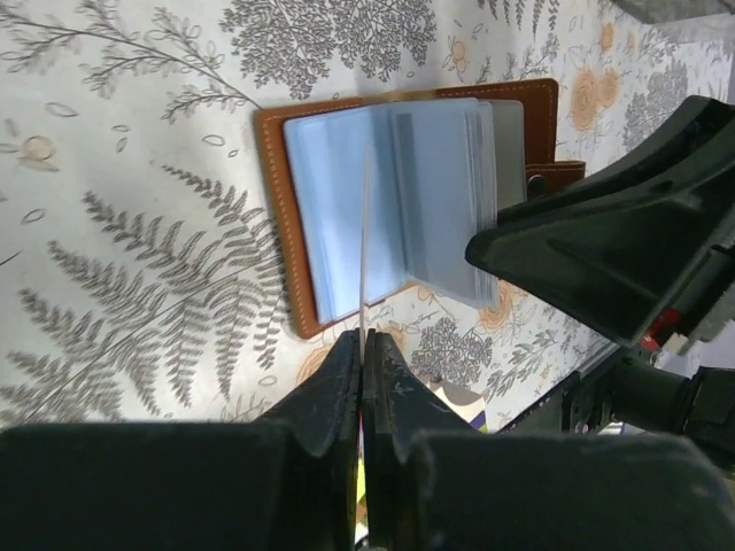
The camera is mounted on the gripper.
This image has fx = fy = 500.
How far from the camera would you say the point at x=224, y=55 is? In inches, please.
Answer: roughly 7.5 in
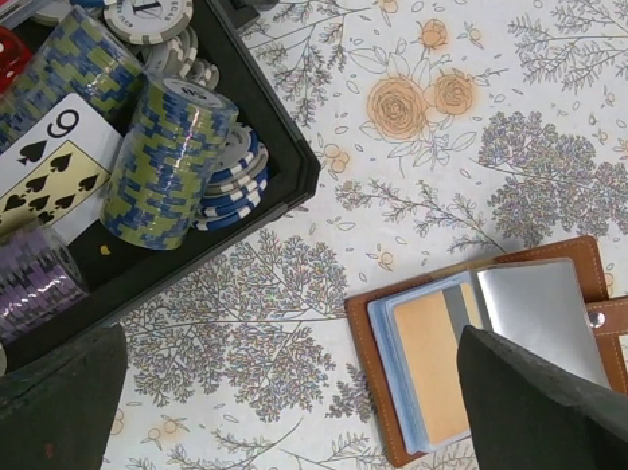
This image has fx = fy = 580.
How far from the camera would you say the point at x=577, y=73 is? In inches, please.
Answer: roughly 15.8 in
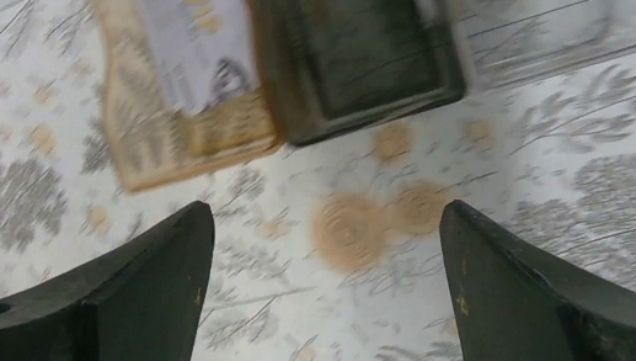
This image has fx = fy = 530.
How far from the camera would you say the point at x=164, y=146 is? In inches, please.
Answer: roughly 12.2 in
